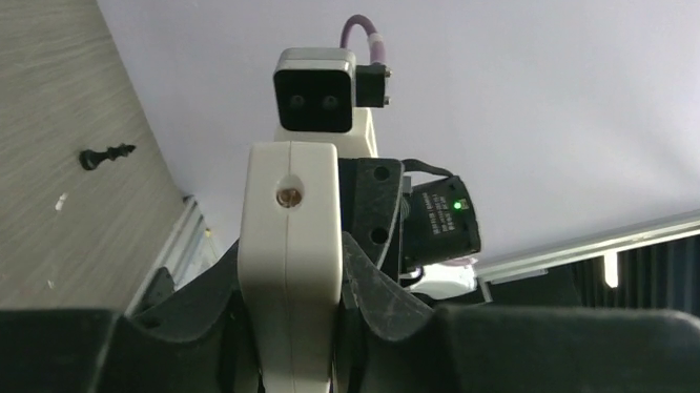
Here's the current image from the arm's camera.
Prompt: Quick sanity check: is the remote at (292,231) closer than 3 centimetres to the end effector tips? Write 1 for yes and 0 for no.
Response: 0

